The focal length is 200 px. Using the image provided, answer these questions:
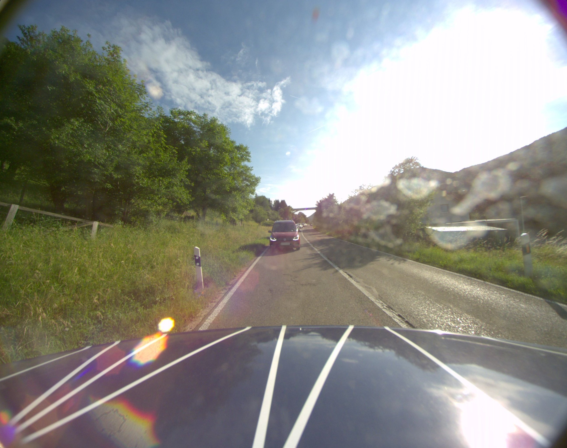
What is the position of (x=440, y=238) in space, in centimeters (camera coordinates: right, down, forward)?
(837, 65, 1072)

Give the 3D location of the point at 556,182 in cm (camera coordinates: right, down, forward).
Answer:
(3447, -547, 2527)

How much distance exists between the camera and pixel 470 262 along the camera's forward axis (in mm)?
6124

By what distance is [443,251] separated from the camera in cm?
879

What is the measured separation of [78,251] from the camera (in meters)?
5.26

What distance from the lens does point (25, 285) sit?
348cm

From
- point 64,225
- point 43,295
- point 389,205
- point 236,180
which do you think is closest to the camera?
point 43,295

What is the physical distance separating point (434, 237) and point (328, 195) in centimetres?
3928

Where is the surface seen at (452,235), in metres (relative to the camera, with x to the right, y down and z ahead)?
(8.90, 0.48, 10.57)

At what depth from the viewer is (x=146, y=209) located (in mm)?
10570

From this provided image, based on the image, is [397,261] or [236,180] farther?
[236,180]

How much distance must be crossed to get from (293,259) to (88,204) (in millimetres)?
8559

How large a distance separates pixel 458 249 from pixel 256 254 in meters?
9.78

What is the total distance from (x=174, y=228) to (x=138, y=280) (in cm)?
794

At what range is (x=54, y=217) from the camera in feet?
22.0

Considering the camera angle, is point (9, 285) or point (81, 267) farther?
point (81, 267)

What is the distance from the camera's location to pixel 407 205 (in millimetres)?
13801

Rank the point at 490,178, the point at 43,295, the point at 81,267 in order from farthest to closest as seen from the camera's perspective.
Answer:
the point at 490,178, the point at 81,267, the point at 43,295

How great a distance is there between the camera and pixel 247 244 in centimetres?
1371

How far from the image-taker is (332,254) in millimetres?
10175

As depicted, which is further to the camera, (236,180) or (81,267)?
(236,180)

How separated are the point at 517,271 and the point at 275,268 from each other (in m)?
6.60

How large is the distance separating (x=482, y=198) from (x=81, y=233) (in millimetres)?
49306
